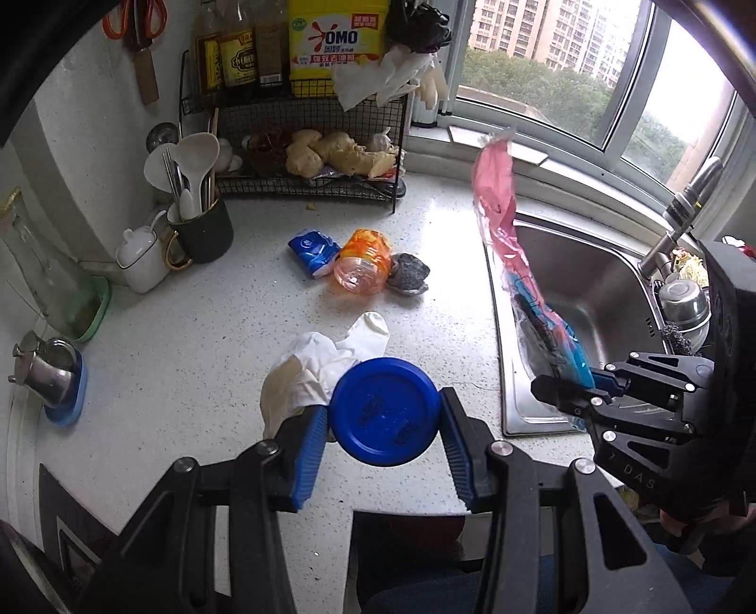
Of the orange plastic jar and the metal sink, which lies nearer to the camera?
The orange plastic jar

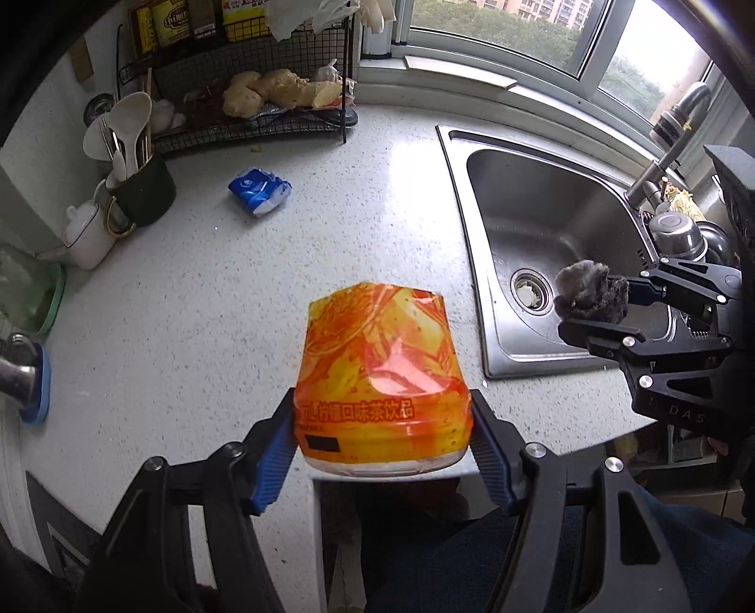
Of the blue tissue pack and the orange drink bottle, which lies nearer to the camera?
The orange drink bottle

